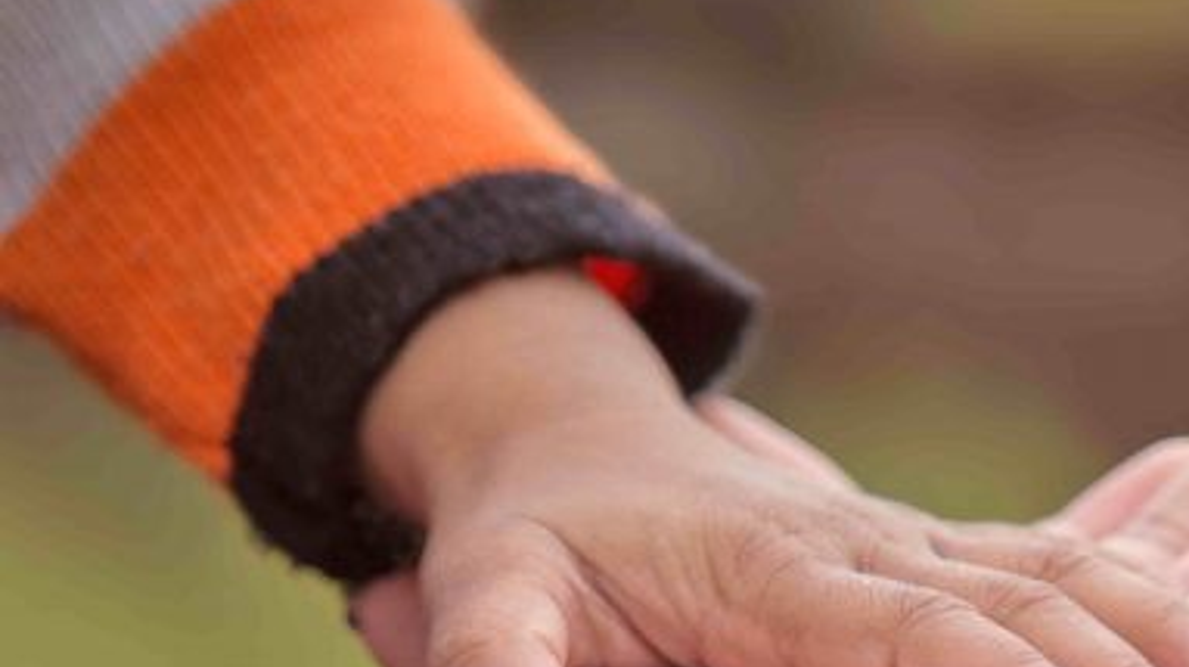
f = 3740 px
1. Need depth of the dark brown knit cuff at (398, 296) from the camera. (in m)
The camera is 0.458 metres from the dark brown knit cuff at (398, 296).
